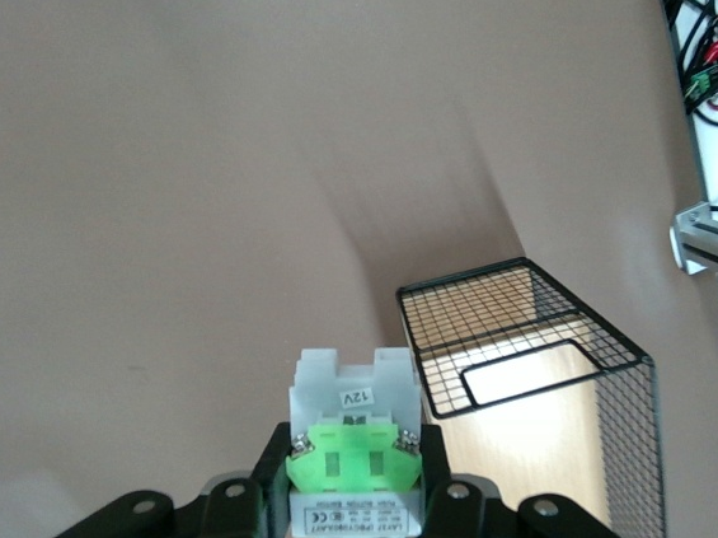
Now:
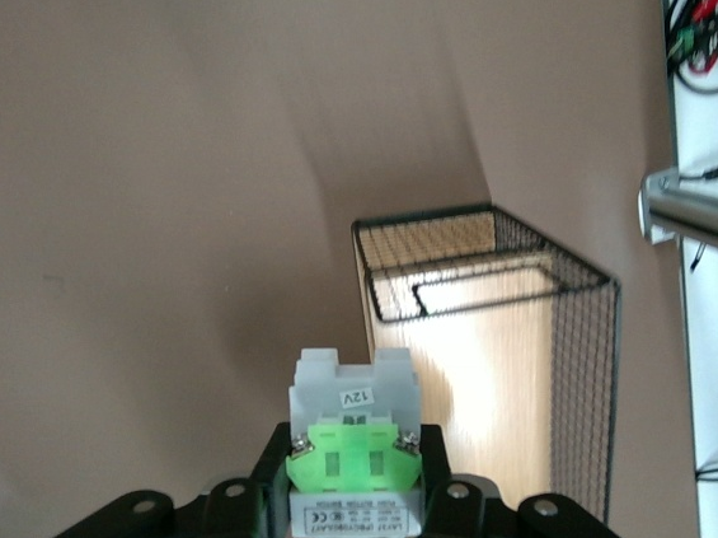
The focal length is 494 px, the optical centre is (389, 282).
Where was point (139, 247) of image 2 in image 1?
[206, 333]
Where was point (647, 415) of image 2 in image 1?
[704, 436]
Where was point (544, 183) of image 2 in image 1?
[575, 232]
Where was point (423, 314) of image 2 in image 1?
[474, 405]
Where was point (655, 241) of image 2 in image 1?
[692, 271]
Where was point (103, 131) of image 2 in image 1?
[166, 238]
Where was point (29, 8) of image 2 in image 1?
[98, 144]
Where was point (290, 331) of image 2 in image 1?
hidden
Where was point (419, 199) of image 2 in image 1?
[456, 261]
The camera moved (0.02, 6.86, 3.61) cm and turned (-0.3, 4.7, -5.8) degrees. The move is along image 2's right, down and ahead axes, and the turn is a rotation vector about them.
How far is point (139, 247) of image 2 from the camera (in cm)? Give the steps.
Match in image 1: (206, 333)
Lens distortion: small
Corrected for the turn = (206, 333) rotated by (0.3, -4.7, 5.8) degrees = (154, 311)
Shift in y = 311 - 247 = 64 px
Pixels from centre = 311 - 282 = 29 px
Depth = (focal length * move down - pixels from centre * move ahead) / shift = (494 * 6.86 - 29 * 3.61) / 64 = (3388.84 - 104.69) / 64 = 3284.15 / 64 = 51.3 cm
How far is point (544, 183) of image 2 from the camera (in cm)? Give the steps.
Match in image 1: (575, 232)
Lens distortion: small
Corrected for the turn = (575, 232) rotated by (0.3, -4.7, 5.8) degrees = (534, 247)
Shift in y = 247 - 183 = 64 px
Pixels from centre = 247 - 282 = -35 px
Depth = (focal length * move down - pixels from centre * move ahead) / shift = (494 * 6.86 - (-35) * 3.61) / 64 = (3388.84 - (-126.35)) / 64 = 3515.19 / 64 = 54.9 cm
